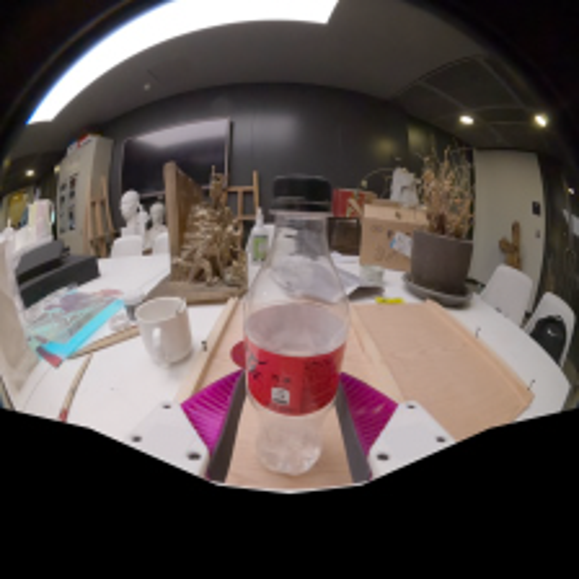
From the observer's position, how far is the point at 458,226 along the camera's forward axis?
53.8 cm

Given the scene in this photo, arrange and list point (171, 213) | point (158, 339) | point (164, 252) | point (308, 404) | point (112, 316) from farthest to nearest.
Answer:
point (164, 252)
point (171, 213)
point (112, 316)
point (158, 339)
point (308, 404)

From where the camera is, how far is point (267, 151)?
2.205m

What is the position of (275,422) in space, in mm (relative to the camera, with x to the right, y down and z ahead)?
(-9, 80, 118)

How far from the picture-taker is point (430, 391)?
261 millimetres

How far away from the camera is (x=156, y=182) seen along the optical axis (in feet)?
6.801

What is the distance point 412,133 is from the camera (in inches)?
91.92

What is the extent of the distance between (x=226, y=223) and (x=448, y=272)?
28.13 inches

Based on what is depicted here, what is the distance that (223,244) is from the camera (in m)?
0.683

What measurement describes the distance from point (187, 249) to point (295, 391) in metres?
0.620

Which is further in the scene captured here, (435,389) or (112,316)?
(112,316)

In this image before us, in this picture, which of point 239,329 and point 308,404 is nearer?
point 308,404

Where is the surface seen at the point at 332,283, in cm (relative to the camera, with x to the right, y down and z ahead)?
(1.9, -0.2, 10.3)

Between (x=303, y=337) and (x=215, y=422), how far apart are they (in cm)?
5.8

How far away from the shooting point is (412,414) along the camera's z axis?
83 millimetres

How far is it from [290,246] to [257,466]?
214 mm

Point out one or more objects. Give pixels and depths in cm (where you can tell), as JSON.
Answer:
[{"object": "table", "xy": [502, 342]}, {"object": "white cup", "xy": [164, 329], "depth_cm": 28.4}, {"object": "potted dry plant", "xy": [443, 246], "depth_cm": 52.7}, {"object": "clear plastic water bottle", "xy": [293, 337]}]

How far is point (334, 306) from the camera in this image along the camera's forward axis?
10.1 centimetres
